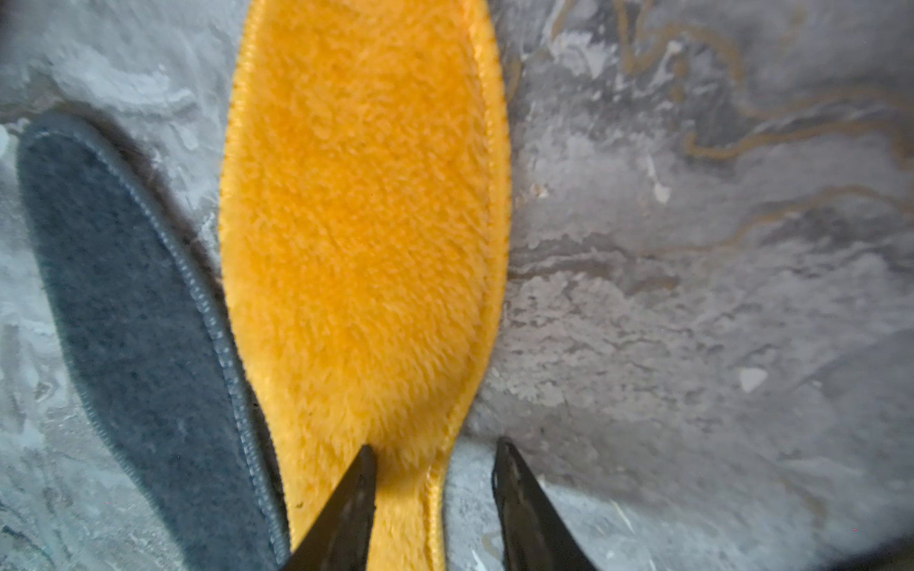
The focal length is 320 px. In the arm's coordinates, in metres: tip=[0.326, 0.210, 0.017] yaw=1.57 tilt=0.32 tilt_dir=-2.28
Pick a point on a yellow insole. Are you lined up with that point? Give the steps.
Yellow insole: pixel (366, 207)
Where the gripper would land: (440, 463)
Offset right in the picture ~ -0.018 m
Offset up in the picture ~ 0.070 m
Picture right, in the arm's axes = (cos(yaw), sin(yaw)) = (cos(1.57), sin(1.57)) = (0.001, 1.000)
Picture up, in the arm's axes = (-sin(yaw), cos(yaw)) = (-1.000, 0.001)
Move = offset right * picture right + offset up * picture up = -0.018 * (0.001, 1.000) + 0.070 * (-1.000, 0.001) = (-0.070, -0.018) m
Target = tip + move = (0.326, 0.210) + (-0.070, -0.018) = (0.256, 0.192) m
Distance to move = sqrt((-0.070)**2 + (-0.018)**2) = 0.072 m
Lined up (within 0.02 m)? 0.072 >= 0.02, so no
